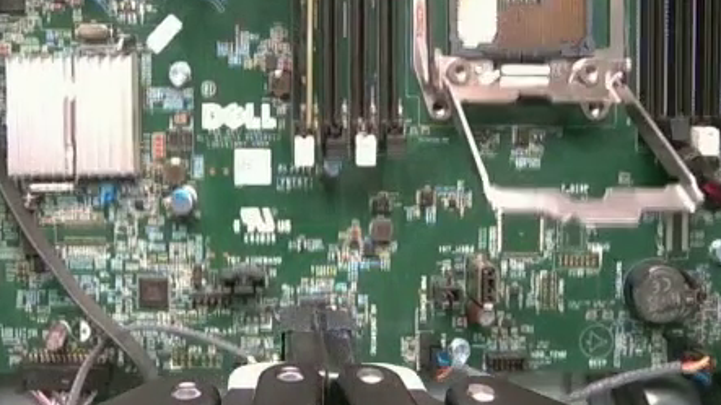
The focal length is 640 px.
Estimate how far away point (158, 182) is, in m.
0.230
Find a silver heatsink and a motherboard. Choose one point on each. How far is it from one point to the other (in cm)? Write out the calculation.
Silver heatsink: pixel (72, 106), depth ≈ 22.2 cm
Motherboard: pixel (365, 54), depth ≈ 22.7 cm
Gap in the image plane ≈ 10.4 cm
Depth gap = 22.7 - 22.2 = 0.5 cm
Distance = sqrt(gap in the image plane^2 + depth gap^2) = sqrt(10.4^2 + 0.5^2) = 10.4 cm
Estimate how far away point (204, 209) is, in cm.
23.0
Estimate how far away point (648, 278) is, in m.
0.227
